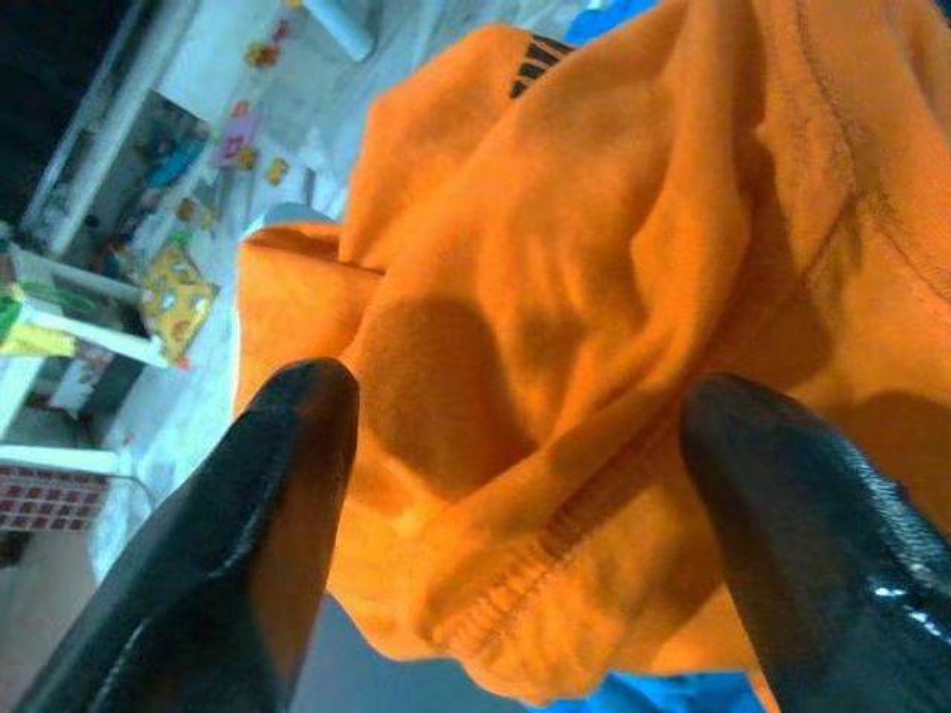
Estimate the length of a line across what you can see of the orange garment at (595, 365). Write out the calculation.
Actual size ≈ 14.2 cm
Edge pixels: (595, 43), (595, 685)
Size in pixels = 685 - 43 = 642 px
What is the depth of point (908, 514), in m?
0.063
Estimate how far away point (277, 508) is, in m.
0.065
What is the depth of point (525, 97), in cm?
14.0
